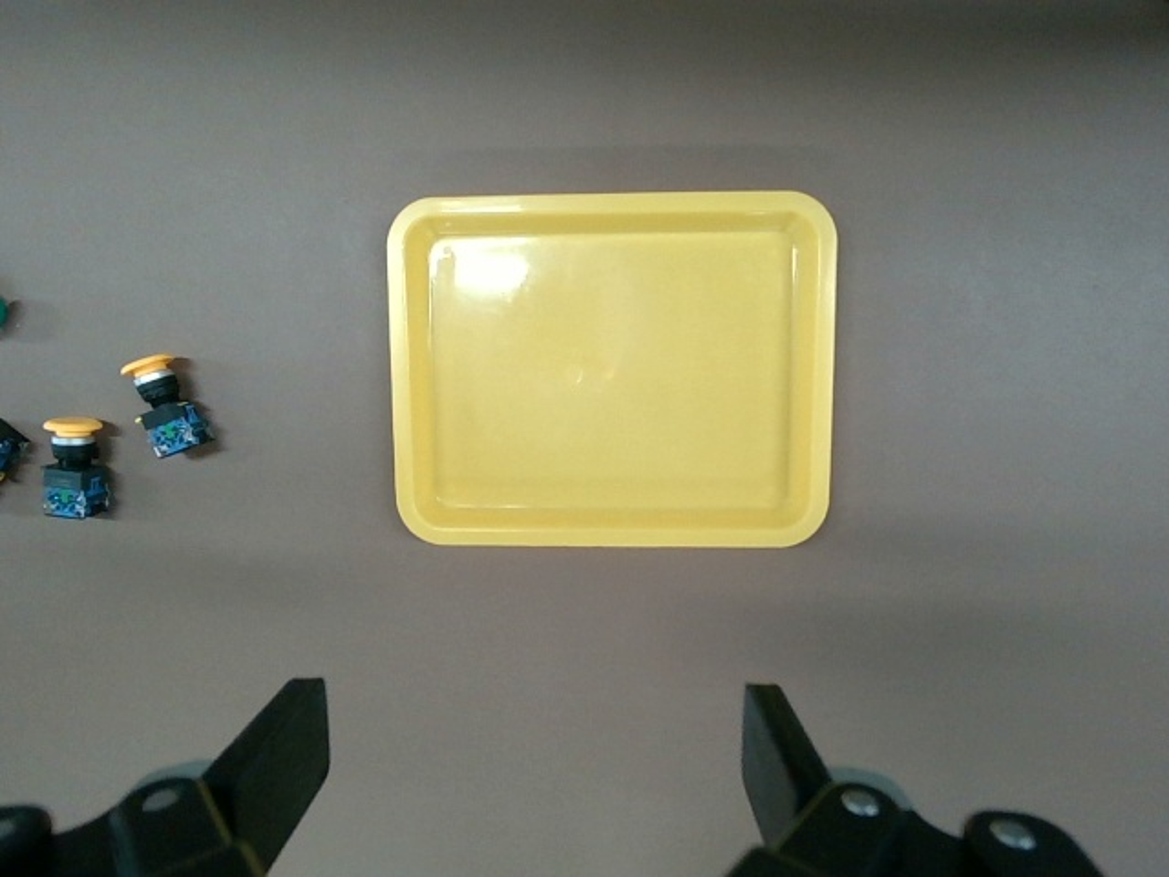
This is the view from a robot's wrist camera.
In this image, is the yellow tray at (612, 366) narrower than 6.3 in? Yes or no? No.
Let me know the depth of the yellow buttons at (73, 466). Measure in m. Looks like 0.567 m.
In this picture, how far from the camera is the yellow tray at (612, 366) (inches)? It's about 22.0 in away.
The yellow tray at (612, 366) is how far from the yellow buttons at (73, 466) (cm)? Roughly 44.3 cm.
